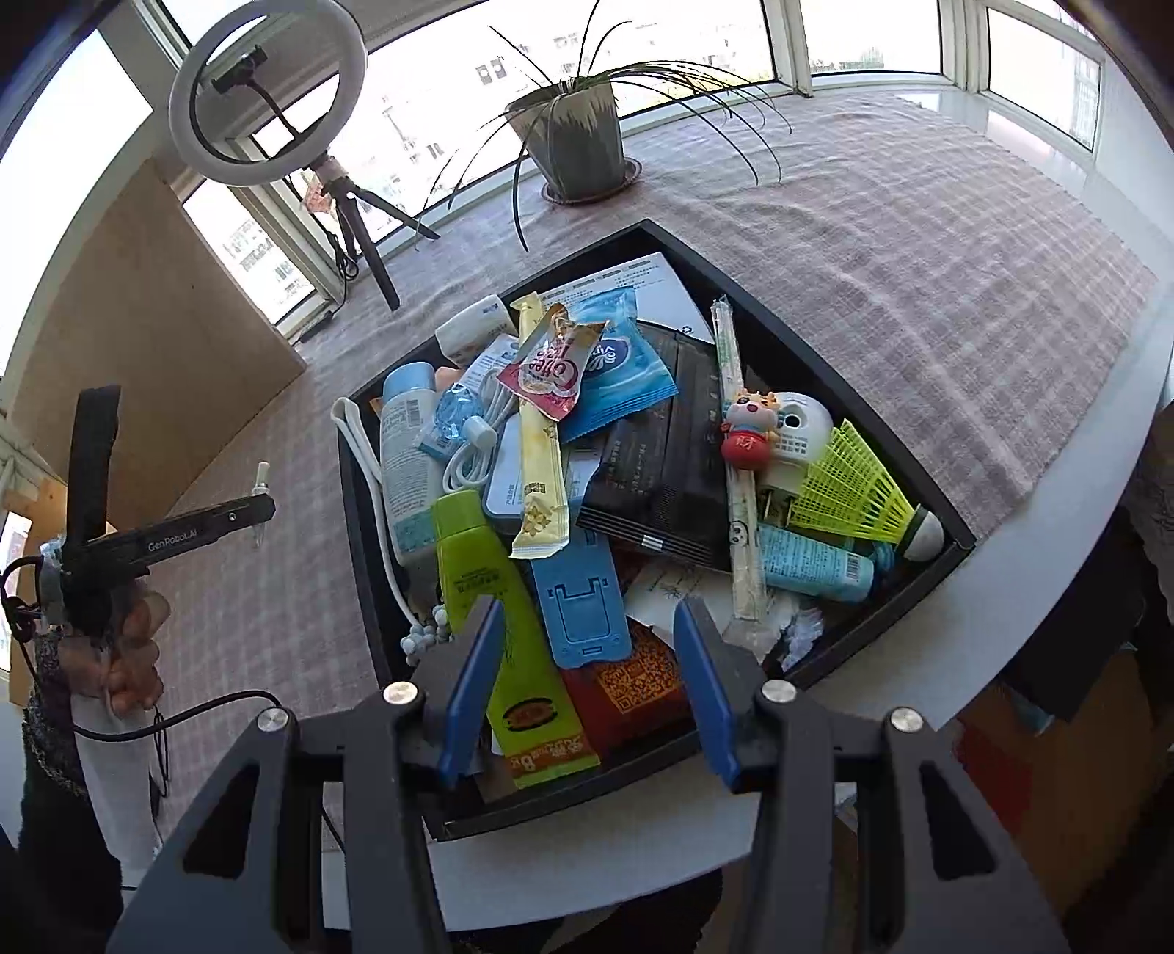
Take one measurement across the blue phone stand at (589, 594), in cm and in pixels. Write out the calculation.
Real size: about 3.6 cm
Endpoints: (539, 607), (619, 588)
Apparent size = sqrt((619 - 539)^2 + (607 - 588)^2) = 82 px
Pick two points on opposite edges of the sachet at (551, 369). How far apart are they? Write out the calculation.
Real size: about 4.8 cm
Endpoints: (529, 402), (584, 324)
Apparent size = sqrt((584 - 529)^2 + (402 - 324)^2) = 95 px
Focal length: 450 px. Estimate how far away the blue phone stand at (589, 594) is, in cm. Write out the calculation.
Depth = focal length * real size / apparent size = 450 * 3.6 / 82 = 19.8 cm
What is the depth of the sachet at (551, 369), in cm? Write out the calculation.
Depth = focal length * real size / apparent size = 450 * 4.8 / 95 = 22.7 cm
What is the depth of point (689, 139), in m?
0.482
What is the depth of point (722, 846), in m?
0.171
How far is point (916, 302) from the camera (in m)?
0.270
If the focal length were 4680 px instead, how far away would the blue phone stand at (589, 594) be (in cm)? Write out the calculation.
Depth = focal length * real size / apparent size = 4680 * 3.6 / 82 = 205.5 cm
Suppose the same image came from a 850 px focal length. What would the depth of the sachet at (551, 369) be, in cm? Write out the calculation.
Depth = focal length * real size / apparent size = 850 * 4.8 / 95 = 42.9 cm
